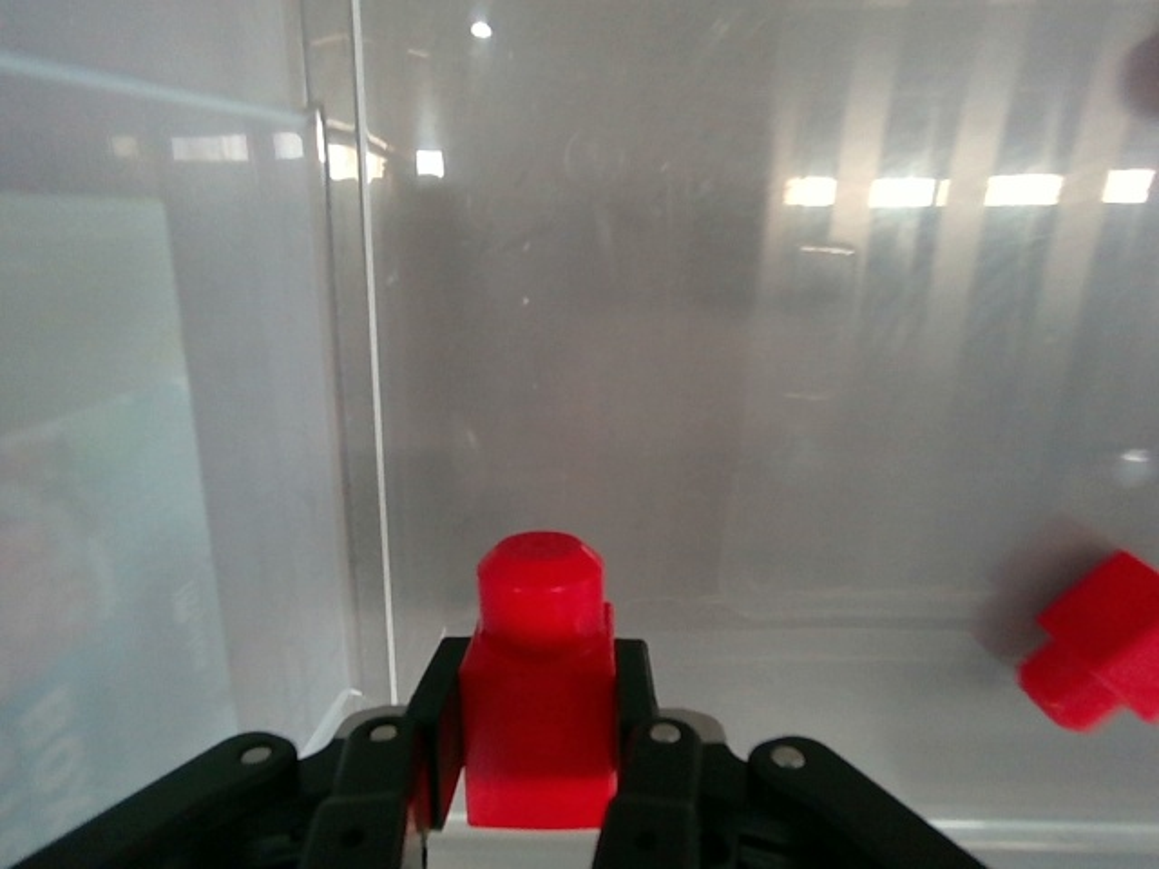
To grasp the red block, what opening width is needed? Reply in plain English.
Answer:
For the red block, the width is 30 millimeters.
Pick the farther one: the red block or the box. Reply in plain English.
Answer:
Given the red block and the box, the farther one from the lens is the box.
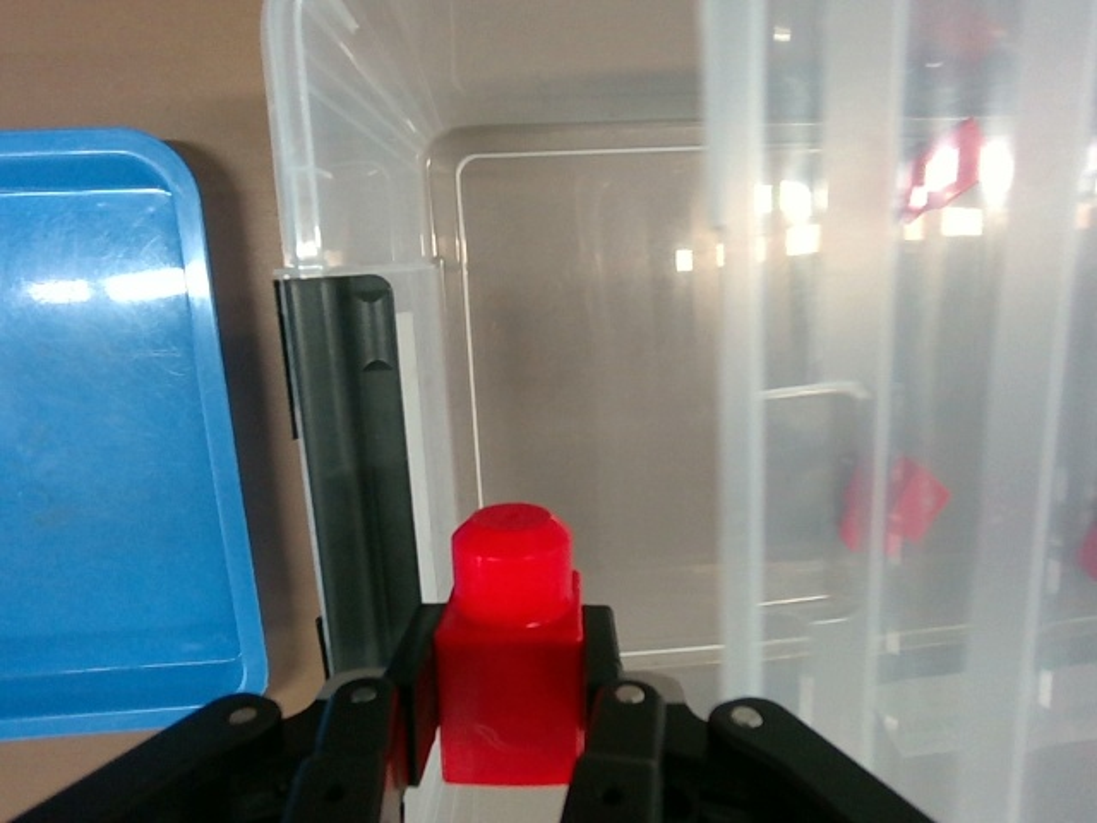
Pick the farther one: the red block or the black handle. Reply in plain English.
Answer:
Given the red block and the black handle, the farther one from the lens is the black handle.
